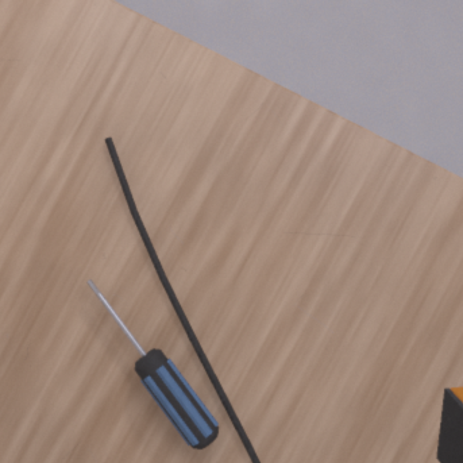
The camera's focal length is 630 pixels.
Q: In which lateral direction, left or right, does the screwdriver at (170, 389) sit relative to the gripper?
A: right
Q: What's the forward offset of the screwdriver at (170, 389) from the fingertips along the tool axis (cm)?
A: approximately 20.9 cm
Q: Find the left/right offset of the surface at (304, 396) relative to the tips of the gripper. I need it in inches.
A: right 3.9 in
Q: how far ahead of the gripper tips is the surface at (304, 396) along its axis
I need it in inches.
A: approximately 8.6 in
